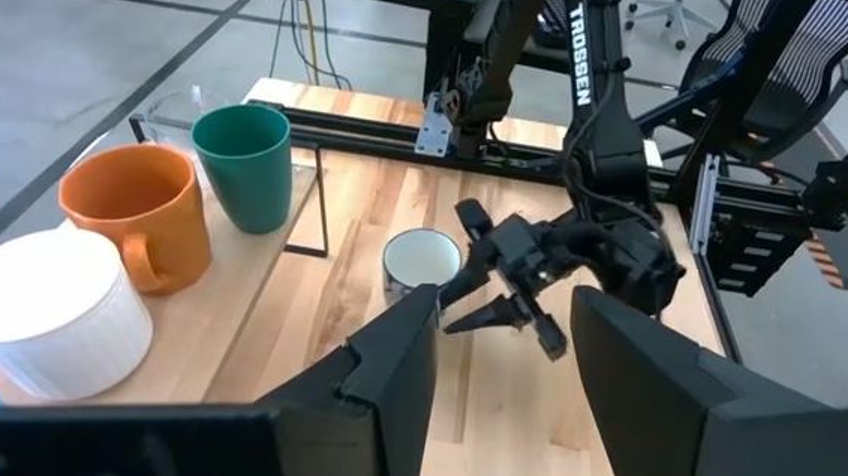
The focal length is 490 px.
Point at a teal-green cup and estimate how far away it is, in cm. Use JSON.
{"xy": [240, 133], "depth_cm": 44.8}
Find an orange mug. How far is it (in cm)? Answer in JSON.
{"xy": [131, 193], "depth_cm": 39.3}
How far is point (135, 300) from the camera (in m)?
0.330
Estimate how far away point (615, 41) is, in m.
0.452
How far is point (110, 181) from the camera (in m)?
0.379
